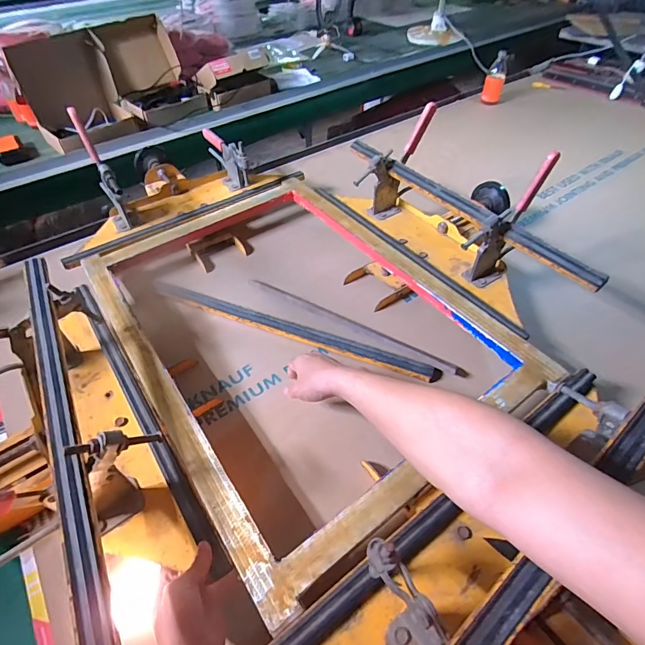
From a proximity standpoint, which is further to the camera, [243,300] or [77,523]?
[243,300]

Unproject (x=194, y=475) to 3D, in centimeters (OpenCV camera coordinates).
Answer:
(-16.9, 20.2, 52.4)

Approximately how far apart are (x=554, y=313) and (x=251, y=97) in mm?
1440

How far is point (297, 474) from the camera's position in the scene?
1.958 feet

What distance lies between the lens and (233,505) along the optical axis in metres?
0.496

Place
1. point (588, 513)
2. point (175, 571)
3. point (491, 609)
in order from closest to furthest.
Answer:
point (588, 513), point (491, 609), point (175, 571)

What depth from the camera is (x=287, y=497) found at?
573 millimetres

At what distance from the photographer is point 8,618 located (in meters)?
0.491

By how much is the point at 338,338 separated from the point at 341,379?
0.847ft

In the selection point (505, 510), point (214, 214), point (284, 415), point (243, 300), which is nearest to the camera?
point (505, 510)

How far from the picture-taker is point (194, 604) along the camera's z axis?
0.417 metres

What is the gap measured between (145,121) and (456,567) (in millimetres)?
1686

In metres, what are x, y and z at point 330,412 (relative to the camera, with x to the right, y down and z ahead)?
(0.014, 0.148, 0.652)

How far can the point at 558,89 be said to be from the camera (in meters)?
1.547

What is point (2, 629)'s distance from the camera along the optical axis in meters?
0.486

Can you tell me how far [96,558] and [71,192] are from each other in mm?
2317

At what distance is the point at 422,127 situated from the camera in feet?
2.769

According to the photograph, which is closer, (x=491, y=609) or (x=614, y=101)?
(x=491, y=609)

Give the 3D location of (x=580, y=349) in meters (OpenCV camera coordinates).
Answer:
(0.480, 0.050, 0.741)

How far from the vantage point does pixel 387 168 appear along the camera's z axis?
85.6cm

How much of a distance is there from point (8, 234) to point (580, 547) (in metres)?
2.646

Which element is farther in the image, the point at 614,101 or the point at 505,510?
the point at 614,101

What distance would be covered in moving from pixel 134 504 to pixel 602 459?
548mm
